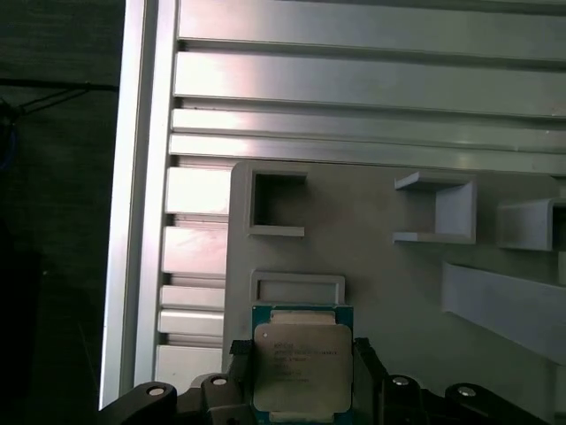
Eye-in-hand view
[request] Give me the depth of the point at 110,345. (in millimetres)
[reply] 233 millimetres
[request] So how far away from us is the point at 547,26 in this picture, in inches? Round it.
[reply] 9 inches
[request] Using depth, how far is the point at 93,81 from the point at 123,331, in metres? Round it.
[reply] 1.14 metres
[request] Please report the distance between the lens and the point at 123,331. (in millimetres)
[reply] 233 millimetres
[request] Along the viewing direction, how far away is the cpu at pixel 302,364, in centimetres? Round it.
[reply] 15 centimetres
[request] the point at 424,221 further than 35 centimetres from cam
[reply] Nope
